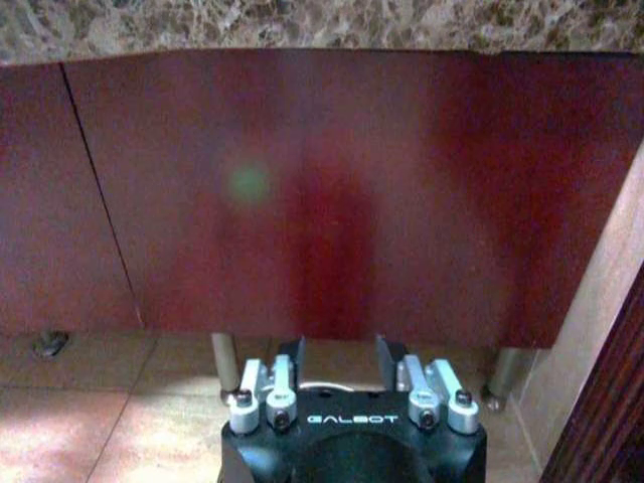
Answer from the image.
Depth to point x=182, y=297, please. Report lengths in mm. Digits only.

555

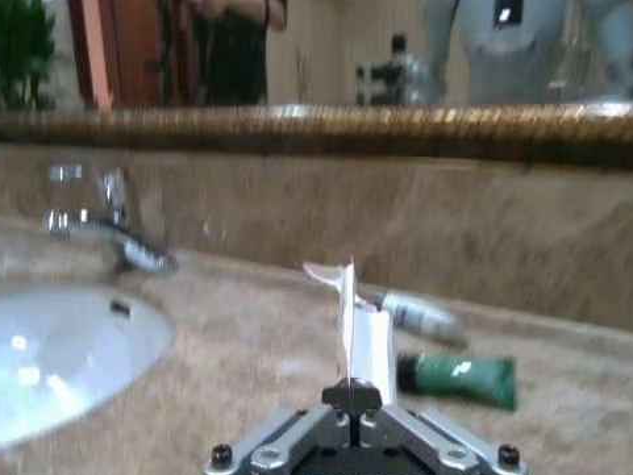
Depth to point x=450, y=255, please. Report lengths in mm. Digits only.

520

